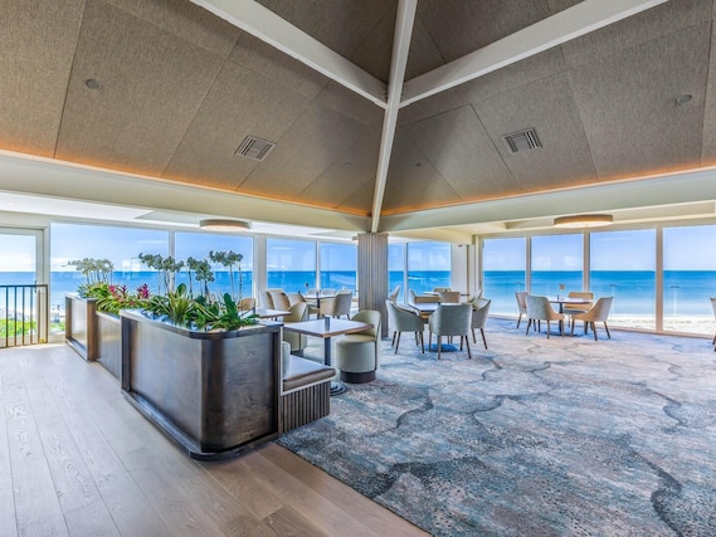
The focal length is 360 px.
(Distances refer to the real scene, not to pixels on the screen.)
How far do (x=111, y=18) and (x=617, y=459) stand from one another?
5538mm

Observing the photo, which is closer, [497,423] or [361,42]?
[497,423]

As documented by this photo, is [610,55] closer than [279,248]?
Yes

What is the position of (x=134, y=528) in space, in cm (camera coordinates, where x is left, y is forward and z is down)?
(123, 202, 144)

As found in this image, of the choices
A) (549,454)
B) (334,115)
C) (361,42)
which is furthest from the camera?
(334,115)

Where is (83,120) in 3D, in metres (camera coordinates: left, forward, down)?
(2.96, 3.98, -1.61)

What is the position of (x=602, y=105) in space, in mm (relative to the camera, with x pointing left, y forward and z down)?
(-2809, 4039, -1880)

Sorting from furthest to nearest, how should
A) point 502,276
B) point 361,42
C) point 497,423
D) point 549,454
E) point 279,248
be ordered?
1. point 502,276
2. point 279,248
3. point 361,42
4. point 497,423
5. point 549,454

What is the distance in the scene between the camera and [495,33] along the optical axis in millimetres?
3668

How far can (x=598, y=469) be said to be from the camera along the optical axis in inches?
100

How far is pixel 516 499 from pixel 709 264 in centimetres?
875

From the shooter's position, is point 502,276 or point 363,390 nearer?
point 363,390

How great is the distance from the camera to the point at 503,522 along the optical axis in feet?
6.66

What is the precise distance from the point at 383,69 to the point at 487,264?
7.96 meters

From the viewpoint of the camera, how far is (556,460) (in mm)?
2675

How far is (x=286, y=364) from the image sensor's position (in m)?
3.32

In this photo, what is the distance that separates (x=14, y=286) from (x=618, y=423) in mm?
9332

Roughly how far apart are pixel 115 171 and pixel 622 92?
614cm

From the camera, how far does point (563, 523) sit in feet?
6.59

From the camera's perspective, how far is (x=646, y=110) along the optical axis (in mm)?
3943

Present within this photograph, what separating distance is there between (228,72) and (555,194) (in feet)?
15.8

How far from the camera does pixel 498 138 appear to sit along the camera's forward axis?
16.3ft

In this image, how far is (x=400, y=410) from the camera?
144 inches
